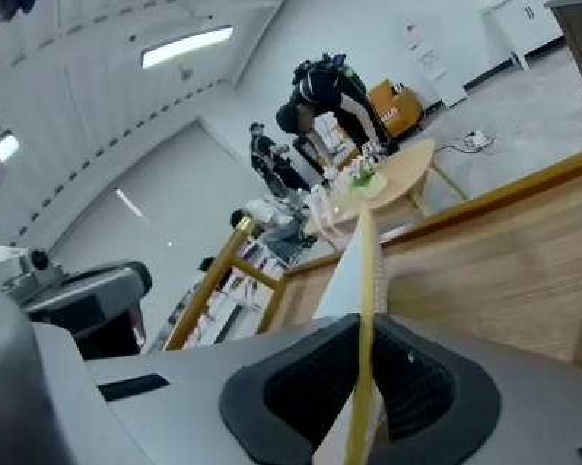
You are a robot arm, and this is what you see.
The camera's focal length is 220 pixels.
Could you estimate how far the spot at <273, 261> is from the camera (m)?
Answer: Roughly 2.450 metres from the viewpoint.
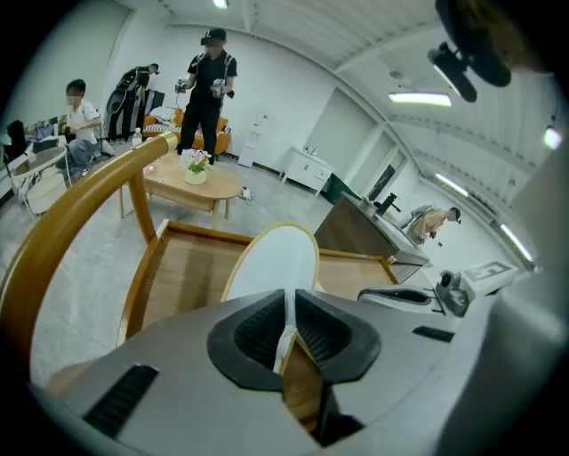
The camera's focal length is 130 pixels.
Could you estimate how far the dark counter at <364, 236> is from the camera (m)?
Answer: Roughly 0.570 metres from the viewpoint.
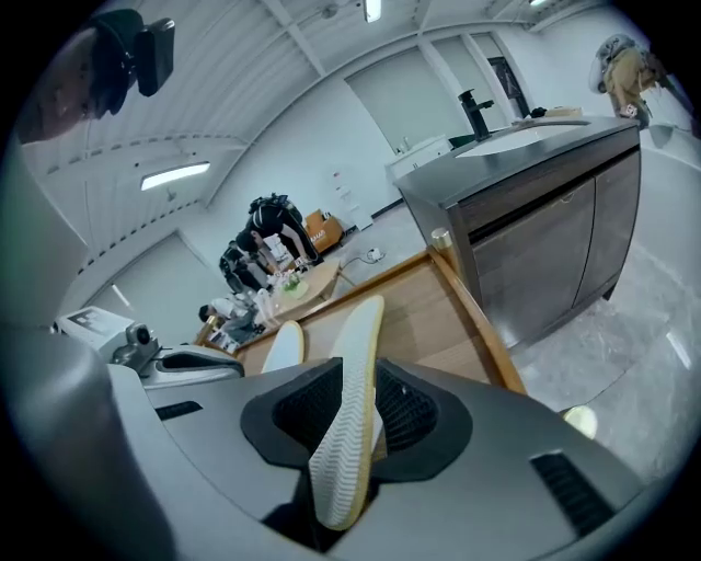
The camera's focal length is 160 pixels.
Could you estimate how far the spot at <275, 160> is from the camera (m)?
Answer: Roughly 2.509 metres from the viewpoint.
